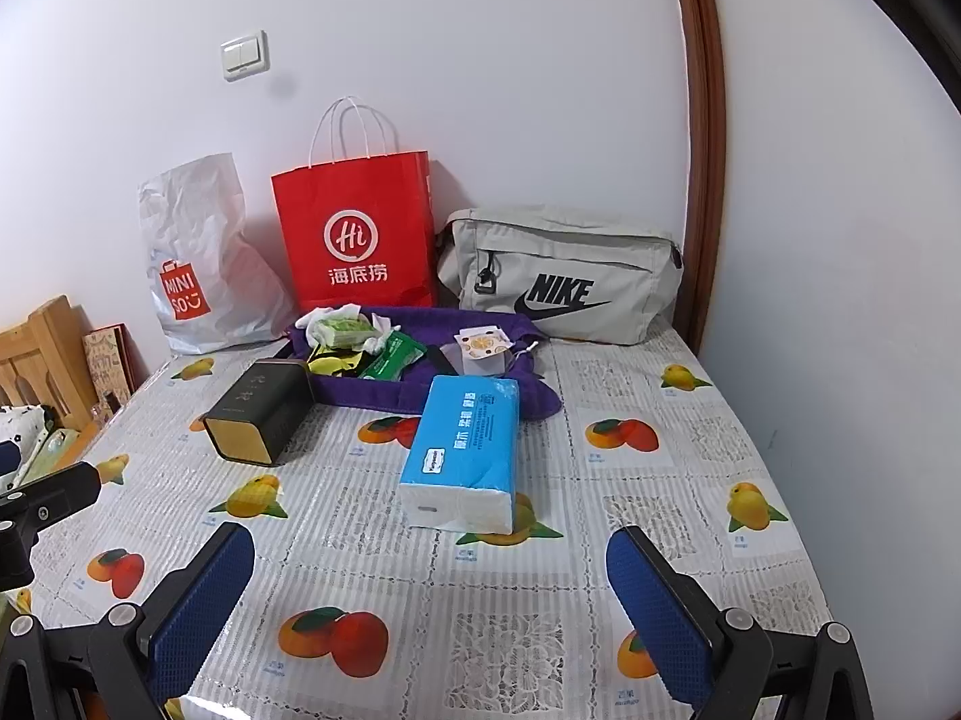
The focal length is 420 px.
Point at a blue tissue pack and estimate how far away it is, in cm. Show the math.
Position in the image: (464, 451)
Edge pixels: (409, 451), (515, 457)
Size in pixels = √((515 - 409)² + (457 - 451)²) = 106 px
Real size ≈ 8.8 cm
Distance = focal length · real size / size in pixels = 420 · 8.8 / 106 = 34.9 cm
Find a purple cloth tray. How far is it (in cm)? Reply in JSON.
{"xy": [354, 397], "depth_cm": 49.2}
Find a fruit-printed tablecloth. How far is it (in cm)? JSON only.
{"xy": [490, 651], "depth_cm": 25.1}
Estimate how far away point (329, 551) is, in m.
0.33
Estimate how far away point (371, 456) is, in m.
0.43
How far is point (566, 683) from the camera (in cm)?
22.2
